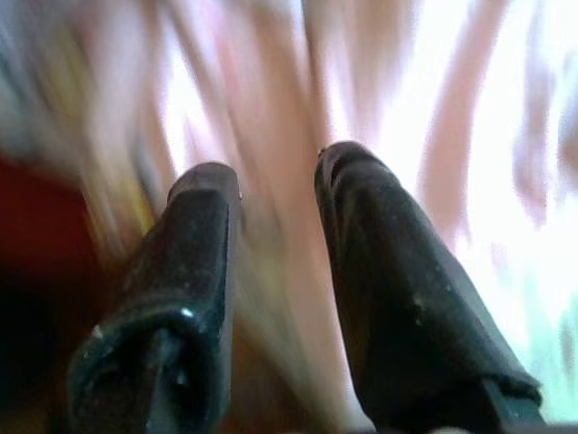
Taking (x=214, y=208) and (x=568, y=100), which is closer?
(x=214, y=208)

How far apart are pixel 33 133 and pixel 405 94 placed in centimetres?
33.7

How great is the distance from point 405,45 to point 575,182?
14.5 centimetres

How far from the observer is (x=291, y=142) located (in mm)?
279

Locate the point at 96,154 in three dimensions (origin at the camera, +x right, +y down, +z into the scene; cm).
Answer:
(-14.8, -4.8, 31.3)

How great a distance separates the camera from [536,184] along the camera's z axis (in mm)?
277

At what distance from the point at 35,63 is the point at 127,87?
125 mm

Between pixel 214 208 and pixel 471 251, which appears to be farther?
pixel 471 251

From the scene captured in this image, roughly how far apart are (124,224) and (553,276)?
1.003 feet

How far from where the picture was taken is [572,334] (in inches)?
11.22

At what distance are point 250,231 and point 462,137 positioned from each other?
6.08 inches

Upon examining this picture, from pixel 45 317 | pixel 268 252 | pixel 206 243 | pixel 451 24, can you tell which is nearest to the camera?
pixel 206 243

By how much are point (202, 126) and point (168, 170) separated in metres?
0.039

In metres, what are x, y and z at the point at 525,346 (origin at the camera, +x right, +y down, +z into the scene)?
(0.158, 0.087, 0.283)

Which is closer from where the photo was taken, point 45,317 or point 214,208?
point 214,208

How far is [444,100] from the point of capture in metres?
0.259

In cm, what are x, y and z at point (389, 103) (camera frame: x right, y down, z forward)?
(6.1, -6.9, 25.6)

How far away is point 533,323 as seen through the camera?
0.285m

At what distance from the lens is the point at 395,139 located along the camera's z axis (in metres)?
0.257

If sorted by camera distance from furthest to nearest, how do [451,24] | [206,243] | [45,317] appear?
[45,317]
[451,24]
[206,243]

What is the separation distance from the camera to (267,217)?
0.295m

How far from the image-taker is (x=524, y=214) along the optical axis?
0.278 metres

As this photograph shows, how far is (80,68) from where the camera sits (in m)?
0.322
